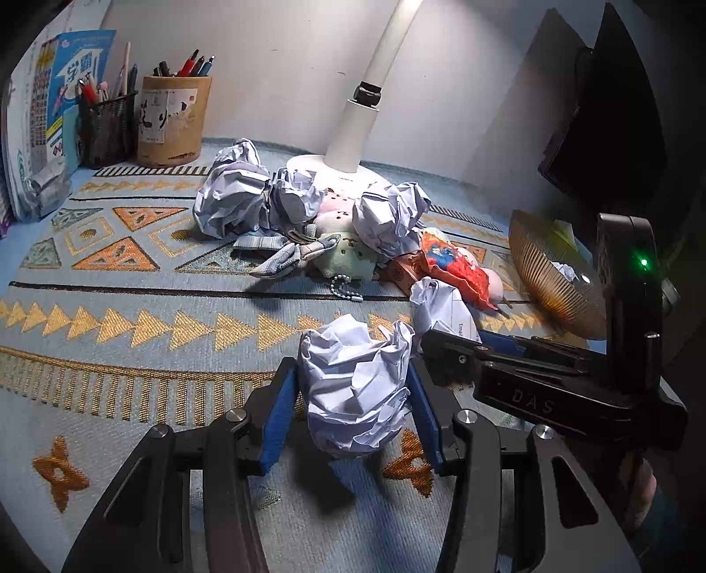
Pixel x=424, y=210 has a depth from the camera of 20.1 cm.
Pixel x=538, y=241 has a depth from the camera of 42.4 cm.
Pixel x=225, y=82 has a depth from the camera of 26.8 cm.
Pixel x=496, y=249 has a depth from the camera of 40.7 cm.
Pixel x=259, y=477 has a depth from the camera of 10.2 cm.
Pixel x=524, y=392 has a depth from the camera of 9.3 cm.
